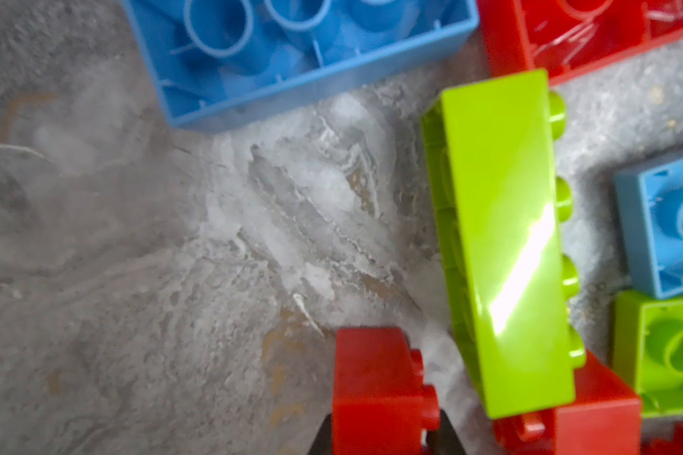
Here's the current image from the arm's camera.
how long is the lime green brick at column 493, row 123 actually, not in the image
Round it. 6 cm.
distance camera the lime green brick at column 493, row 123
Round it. 6 cm.
